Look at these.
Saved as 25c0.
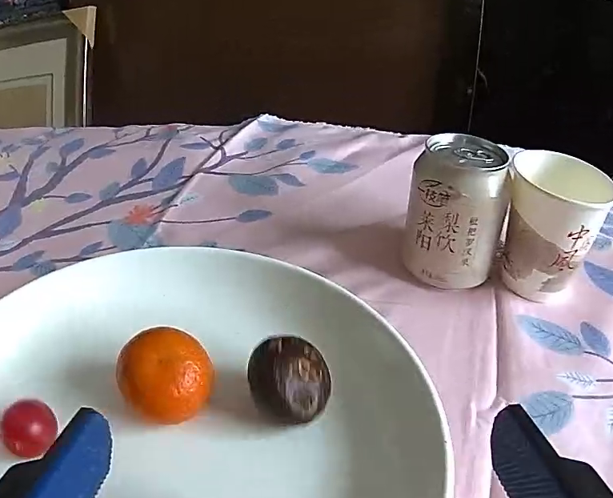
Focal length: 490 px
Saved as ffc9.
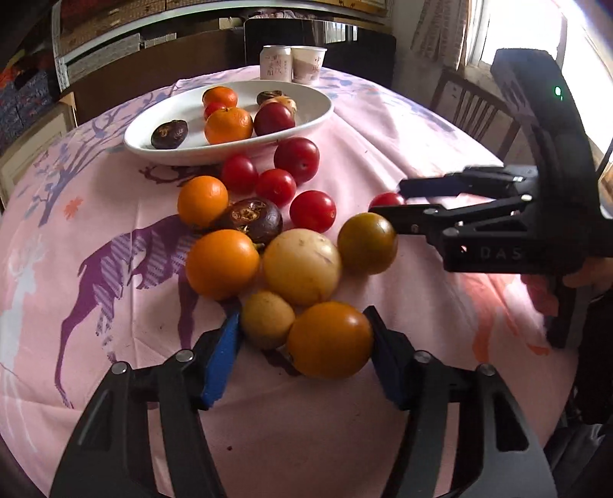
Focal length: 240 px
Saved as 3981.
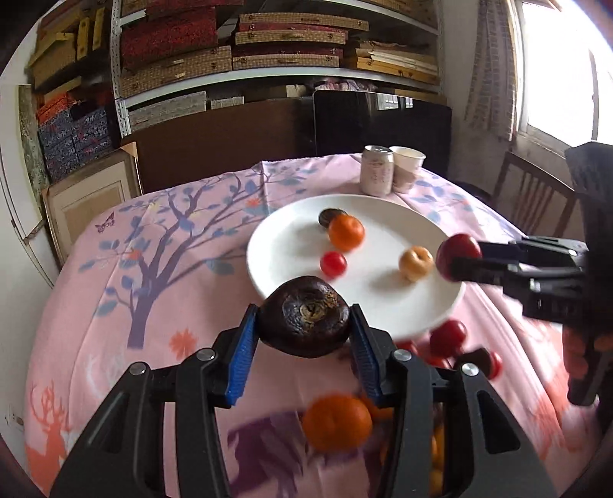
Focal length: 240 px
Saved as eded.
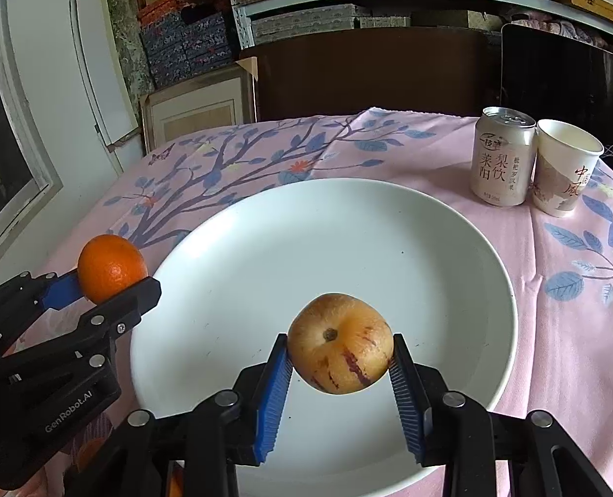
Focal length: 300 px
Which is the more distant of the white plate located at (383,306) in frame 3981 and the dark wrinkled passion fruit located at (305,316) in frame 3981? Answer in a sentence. As for the white plate located at (383,306) in frame 3981 and the dark wrinkled passion fruit located at (305,316) in frame 3981, the farther away is the white plate.
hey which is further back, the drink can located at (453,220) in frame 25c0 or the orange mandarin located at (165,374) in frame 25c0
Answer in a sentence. For the drink can located at (453,220) in frame 25c0 versus the orange mandarin located at (165,374) in frame 25c0, the deeper object is the drink can.
